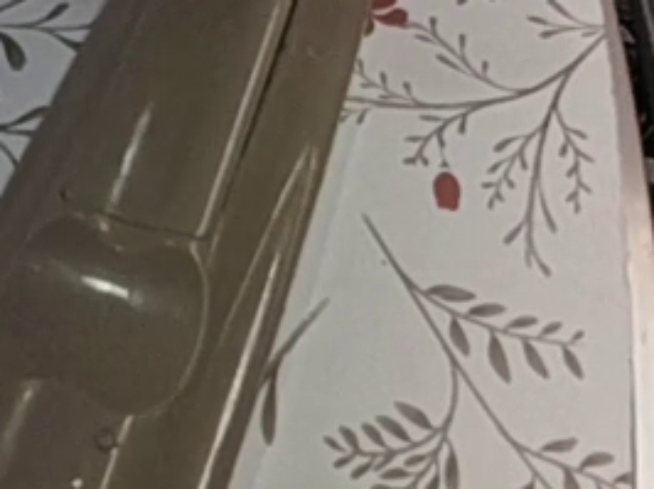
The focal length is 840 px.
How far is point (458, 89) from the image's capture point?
171 millimetres

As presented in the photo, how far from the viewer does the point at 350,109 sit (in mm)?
165

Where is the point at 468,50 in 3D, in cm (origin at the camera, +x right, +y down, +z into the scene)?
(3.1, -4.1, 17.8)

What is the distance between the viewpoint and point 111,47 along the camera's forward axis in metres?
0.132

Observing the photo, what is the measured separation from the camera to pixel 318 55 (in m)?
0.144

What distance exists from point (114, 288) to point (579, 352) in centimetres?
8.2

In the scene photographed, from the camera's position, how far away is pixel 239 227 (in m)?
0.124

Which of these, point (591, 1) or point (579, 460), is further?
point (591, 1)

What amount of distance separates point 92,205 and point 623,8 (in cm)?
14.3

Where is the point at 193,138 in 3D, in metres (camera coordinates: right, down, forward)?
(-0.020, -0.016, 0.126)

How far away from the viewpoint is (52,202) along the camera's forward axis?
11.9 cm

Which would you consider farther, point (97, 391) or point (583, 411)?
point (583, 411)

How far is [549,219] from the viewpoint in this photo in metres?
0.158

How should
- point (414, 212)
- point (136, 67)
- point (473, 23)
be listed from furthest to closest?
point (473, 23) > point (414, 212) > point (136, 67)

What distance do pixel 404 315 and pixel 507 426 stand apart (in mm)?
26

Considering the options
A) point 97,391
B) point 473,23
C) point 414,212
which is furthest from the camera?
point 473,23

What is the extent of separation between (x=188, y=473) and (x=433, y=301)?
58mm

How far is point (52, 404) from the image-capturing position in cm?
10.4

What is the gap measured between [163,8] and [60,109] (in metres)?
0.024

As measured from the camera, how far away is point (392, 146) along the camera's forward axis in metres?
0.162

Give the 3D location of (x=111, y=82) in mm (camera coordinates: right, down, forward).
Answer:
(-34, -26, 128)

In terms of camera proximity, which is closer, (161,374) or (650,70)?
(161,374)

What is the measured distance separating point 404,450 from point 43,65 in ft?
0.335
